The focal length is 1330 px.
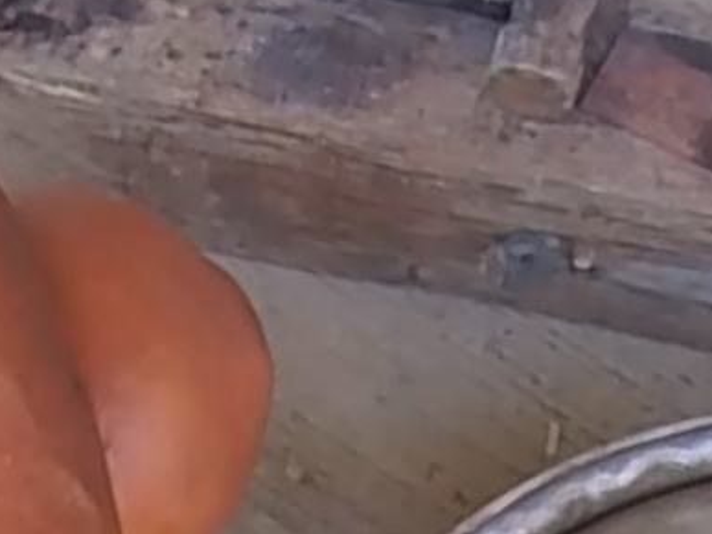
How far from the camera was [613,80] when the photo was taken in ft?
1.841

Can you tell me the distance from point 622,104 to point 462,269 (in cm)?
12.7

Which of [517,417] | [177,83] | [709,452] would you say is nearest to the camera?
[709,452]

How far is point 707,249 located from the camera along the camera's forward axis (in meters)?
0.576

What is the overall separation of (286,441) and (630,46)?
25.3 cm

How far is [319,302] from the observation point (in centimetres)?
68.5

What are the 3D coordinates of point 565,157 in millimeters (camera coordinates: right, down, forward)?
(89, -46, 554)

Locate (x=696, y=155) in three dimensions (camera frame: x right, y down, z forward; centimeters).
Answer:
(14.3, -4.7, 54.6)

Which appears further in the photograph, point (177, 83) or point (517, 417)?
point (517, 417)

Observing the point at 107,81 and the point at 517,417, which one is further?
the point at 517,417

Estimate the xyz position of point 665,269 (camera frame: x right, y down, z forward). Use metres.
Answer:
(0.141, 0.002, 0.597)

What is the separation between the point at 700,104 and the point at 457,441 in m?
0.211

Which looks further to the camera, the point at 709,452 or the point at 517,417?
the point at 517,417

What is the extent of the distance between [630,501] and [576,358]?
20.8 centimetres

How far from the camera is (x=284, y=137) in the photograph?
1.877 feet

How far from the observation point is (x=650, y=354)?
2.229 feet

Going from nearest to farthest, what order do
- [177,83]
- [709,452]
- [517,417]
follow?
[709,452], [177,83], [517,417]

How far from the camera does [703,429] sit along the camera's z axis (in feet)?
1.576

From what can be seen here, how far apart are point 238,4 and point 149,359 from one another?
29.1cm

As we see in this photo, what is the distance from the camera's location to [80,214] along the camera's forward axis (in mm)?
340

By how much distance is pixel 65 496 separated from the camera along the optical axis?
255 mm

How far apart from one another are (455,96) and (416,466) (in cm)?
19.2

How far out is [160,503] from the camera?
32.5 centimetres
